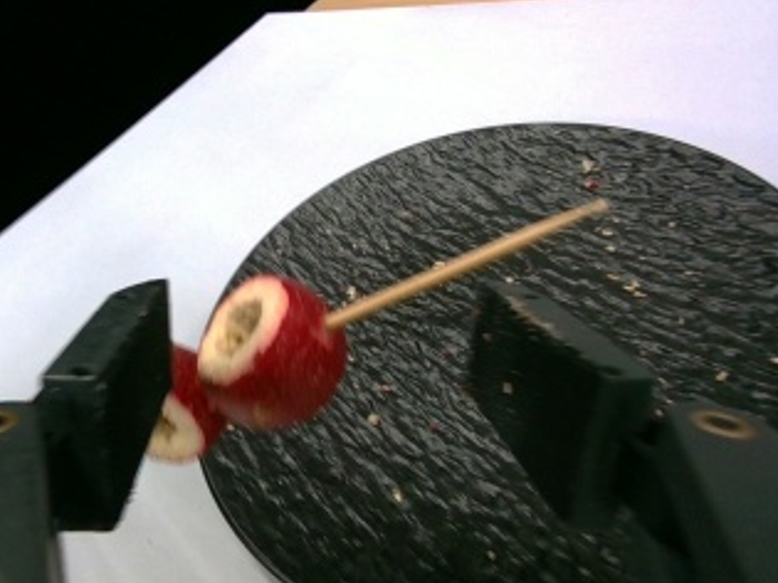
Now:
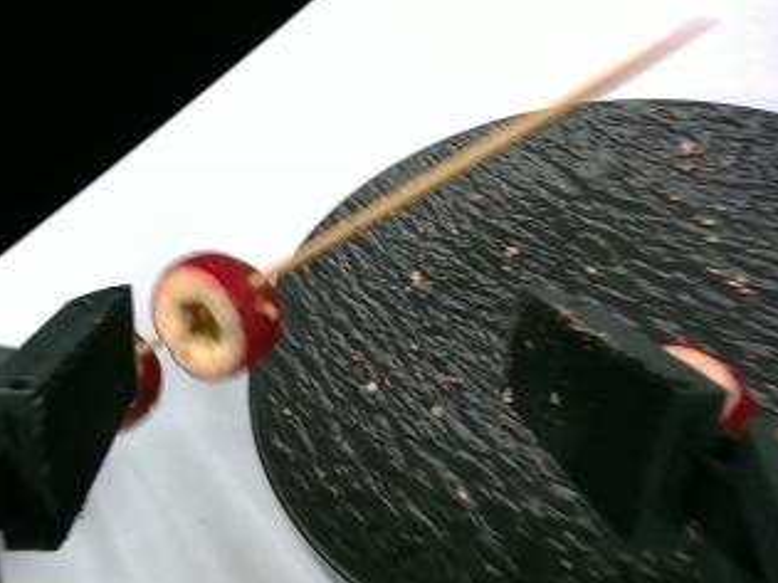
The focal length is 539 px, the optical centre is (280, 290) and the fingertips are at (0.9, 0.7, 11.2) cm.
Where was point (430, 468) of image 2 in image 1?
[367, 473]
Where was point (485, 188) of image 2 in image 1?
[413, 206]
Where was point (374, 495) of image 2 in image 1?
[315, 503]
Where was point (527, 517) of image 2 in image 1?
[456, 514]
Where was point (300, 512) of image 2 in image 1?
[243, 525]
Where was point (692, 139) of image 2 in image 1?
[591, 158]
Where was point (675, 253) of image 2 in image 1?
[580, 262]
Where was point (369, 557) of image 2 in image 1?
[310, 563]
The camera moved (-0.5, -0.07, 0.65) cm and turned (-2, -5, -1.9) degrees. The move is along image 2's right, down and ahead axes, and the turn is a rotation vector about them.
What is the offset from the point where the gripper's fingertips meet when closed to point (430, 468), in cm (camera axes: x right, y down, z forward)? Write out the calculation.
Match in image 1: (367, 473)
Lens distortion: small
With the camera's turn undone = (367, 473) rotated by (2, 5, 1.9) degrees = (409, 459)
Shift in x = 409 - 430 = -21 px
Pixels from centre = 409 - 280 = 129 px
Depth = (focal length × move right - pixels from centre × move ahead) / shift = (539 × (-0.5) - 129 × 0.65) / (-21) = (-269.5 - 83.85) / (-21) = -353.35 / (-21) = 16.8 cm
Right of the camera = (x - centre x) × depth / focal length = (430 - 280) × 16.8 / 539 = 4.7 cm
Down from the camera = (y - centre y) × depth / focal length = (468 - 290) × 16.8 / 539 = 5.5 cm
Offset = (right, down, depth) - fingertips = (4.7, 5.5, 16.8) - (0.9, 0.7, 11.2) = (3.8, 4.8, 5.6) cm
Between the fingers? no
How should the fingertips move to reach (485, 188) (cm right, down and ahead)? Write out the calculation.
Match in image 1: (413, 206)
Lens distortion: small
With the camera's turn undone = (413, 206) rotated by (2, 5, 1.9) degrees = (468, 190)
Shift in x = 468 - 485 = -17 px
Pixels from centre = 468 - 280 = 188 px
Depth = (focal length × move right - pixels from centre × move ahead) / shift = (539 × (-0.5) - 188 × 0.65) / (-17) = (-269.5 - 122.2) / (-17) = -391.7 / (-17) = 23.0 cm
Right of the camera = (x - centre x) × depth / focal length = (485 - 280) × 23.0 / 539 = 8.7 cm
Down from the camera = (y - centre y) × depth / focal length = (188 - 290) × 23.0 / 539 = -4.4 cm
Offset = (right, down, depth) - fingertips = (8.7, -4.4, 23.0) - (0.9, 0.7, 11.2) = (7.8, -5.1, 11.8) cm
Between the fingers? no
